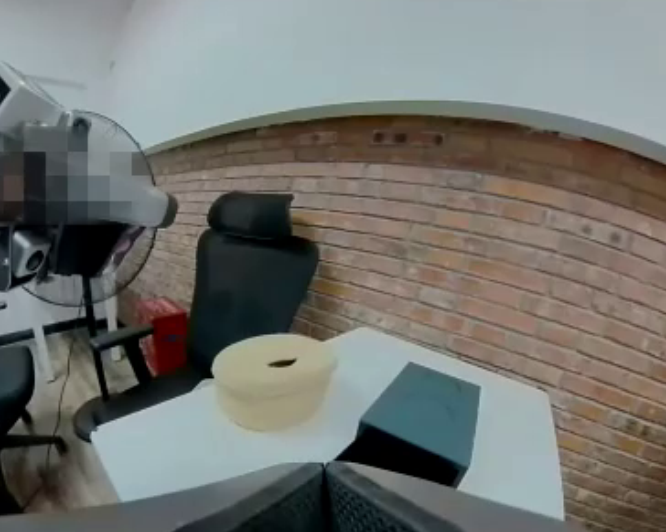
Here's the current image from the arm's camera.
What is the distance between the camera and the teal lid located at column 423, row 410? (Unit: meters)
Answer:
0.364 meters
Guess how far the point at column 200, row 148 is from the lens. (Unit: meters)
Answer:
1.397 meters
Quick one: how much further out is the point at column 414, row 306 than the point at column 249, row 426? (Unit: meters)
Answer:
0.507 meters
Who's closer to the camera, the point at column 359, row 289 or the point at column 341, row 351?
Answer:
The point at column 341, row 351
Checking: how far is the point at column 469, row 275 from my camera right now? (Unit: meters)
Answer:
0.780 meters
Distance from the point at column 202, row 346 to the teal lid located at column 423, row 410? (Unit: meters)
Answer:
0.910 meters
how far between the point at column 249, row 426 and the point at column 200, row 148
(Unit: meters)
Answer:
1.481 meters
